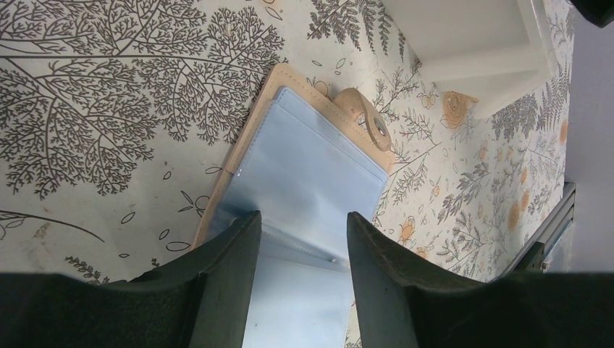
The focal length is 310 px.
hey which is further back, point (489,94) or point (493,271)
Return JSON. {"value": "point (493,271)"}
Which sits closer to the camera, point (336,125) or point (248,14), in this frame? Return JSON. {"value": "point (248,14)"}
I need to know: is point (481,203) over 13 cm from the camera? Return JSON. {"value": true}
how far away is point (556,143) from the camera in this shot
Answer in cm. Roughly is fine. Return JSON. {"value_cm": 48}
